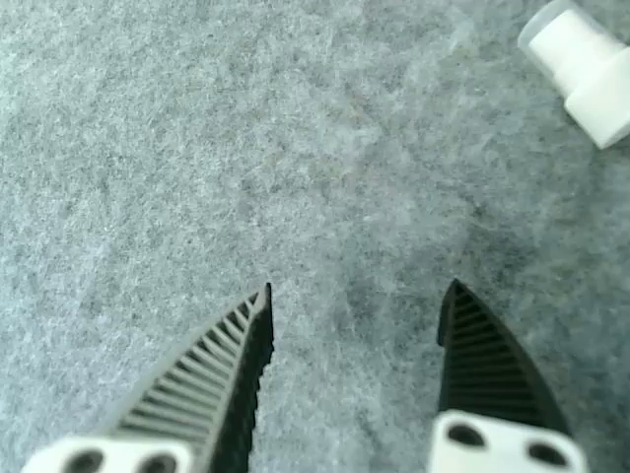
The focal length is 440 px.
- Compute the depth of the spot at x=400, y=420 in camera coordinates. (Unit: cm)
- ~13.7 cm
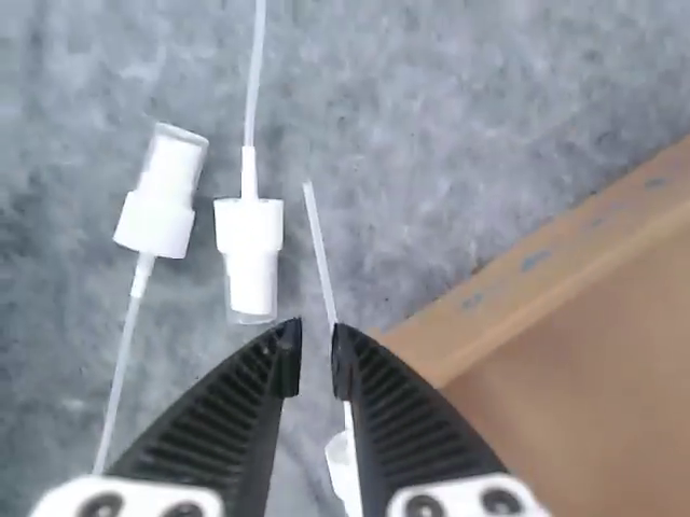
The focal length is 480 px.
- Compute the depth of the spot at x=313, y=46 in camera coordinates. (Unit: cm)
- ~16.9 cm
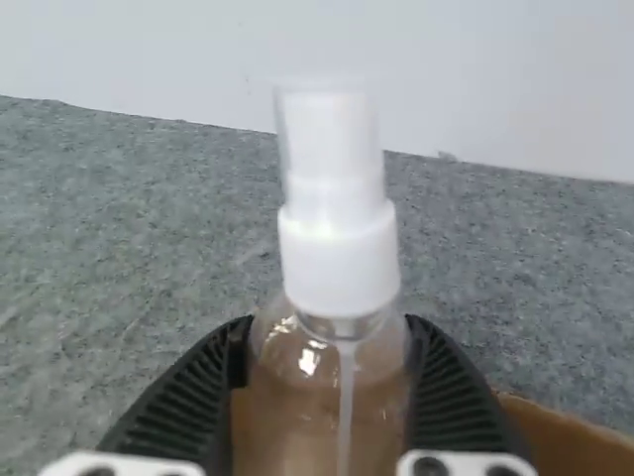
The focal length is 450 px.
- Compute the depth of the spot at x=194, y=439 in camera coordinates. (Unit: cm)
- ~7.8 cm
